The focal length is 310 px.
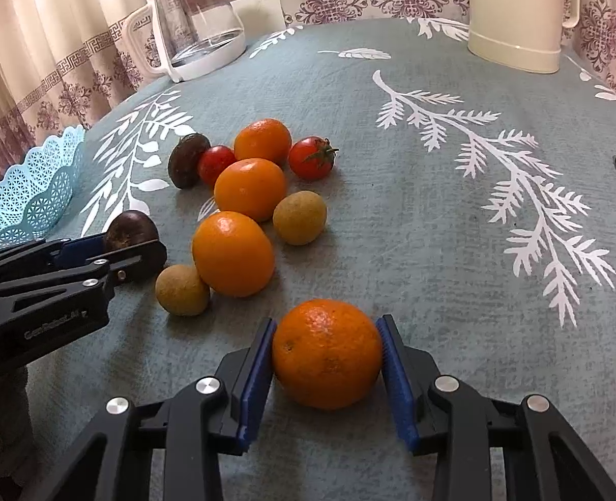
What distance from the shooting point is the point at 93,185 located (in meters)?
0.290

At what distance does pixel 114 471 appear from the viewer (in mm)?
43

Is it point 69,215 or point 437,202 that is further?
point 69,215

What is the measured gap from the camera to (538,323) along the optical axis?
103 mm

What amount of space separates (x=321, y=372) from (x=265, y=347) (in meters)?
0.021

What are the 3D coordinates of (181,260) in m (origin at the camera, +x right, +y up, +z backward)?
(-0.075, -0.006, -0.176)

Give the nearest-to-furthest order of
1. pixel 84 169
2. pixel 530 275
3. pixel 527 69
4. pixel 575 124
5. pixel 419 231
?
1. pixel 530 275
2. pixel 419 231
3. pixel 575 124
4. pixel 527 69
5. pixel 84 169

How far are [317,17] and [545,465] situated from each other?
2.183 ft

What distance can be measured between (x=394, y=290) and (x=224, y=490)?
4.33 inches

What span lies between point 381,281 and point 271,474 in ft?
0.306

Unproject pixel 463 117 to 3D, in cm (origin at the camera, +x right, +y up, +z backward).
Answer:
(11.6, 10.0, -19.9)

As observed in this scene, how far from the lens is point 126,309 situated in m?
0.161

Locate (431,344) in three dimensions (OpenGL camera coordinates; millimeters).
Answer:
(48, -37, -113)

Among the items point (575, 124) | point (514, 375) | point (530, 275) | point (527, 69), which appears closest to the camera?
point (514, 375)

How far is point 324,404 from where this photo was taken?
0.309ft

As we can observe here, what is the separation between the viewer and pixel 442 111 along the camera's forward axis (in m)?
0.208

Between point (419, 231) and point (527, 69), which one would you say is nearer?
point (419, 231)

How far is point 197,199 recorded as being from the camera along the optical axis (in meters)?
0.211

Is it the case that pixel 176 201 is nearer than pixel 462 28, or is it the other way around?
pixel 176 201

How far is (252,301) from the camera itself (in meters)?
0.146

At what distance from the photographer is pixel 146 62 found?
398 mm

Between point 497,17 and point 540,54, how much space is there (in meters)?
0.066

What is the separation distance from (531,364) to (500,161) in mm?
128
